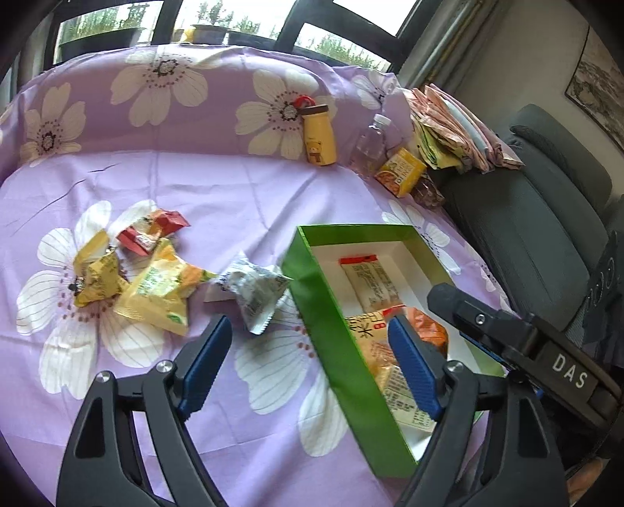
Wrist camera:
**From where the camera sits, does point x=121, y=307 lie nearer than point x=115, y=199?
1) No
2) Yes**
2

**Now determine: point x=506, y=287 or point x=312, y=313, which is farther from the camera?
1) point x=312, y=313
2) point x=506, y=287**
2

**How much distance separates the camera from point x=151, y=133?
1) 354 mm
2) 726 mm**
1

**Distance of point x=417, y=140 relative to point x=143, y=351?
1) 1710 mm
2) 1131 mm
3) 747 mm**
3

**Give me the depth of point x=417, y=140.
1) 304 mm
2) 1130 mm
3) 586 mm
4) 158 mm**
3

